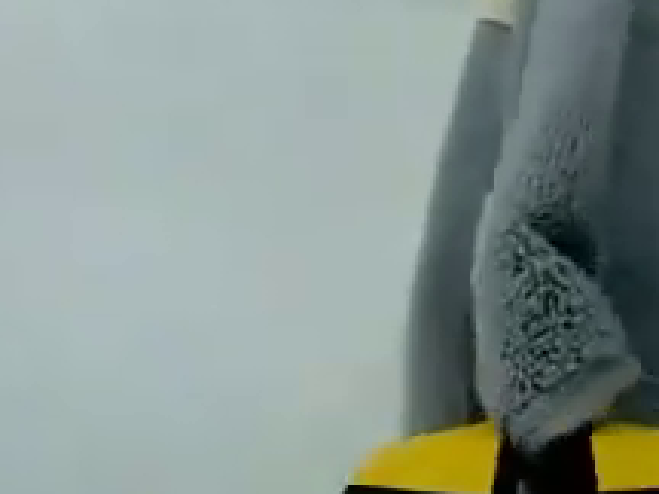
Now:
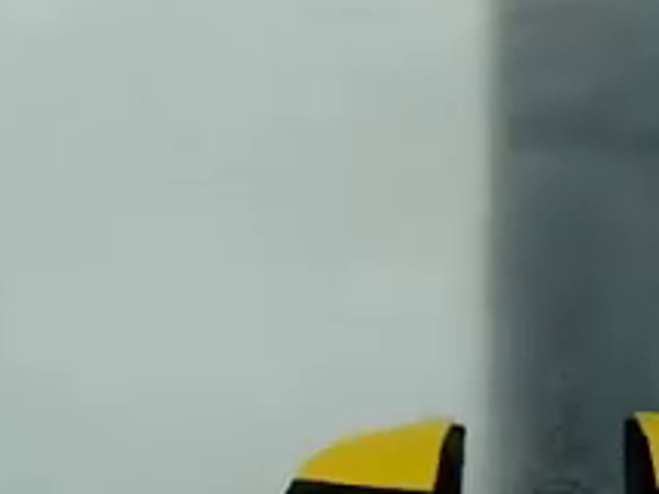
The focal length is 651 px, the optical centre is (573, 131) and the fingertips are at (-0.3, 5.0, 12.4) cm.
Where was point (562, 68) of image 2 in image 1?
out of view
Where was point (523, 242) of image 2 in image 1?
[477, 131]
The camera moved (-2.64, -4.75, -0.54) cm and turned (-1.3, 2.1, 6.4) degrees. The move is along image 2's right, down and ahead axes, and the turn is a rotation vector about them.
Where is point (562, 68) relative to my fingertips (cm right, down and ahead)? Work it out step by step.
In image 1: out of view, so can't triangulate
Estimated depth ≈ 27.2 cm
Right of the camera = (x − centre x) × depth ÷ focal length = (562 − 573) × 27.2 ÷ 651 = -0.5 cm
Down from the camera = (y − centre y) × depth ÷ focal length = (68 − 131) × 27.2 ÷ 651 = -2.6 cm
Offset = (right, down, depth) − fingertips = (-0.5, -2.6, 27.2) − (-0.3, 5.0, 12.4) = (-0.2, -7.6, 14.8) cm
Would closing now pinch that exact spot? no
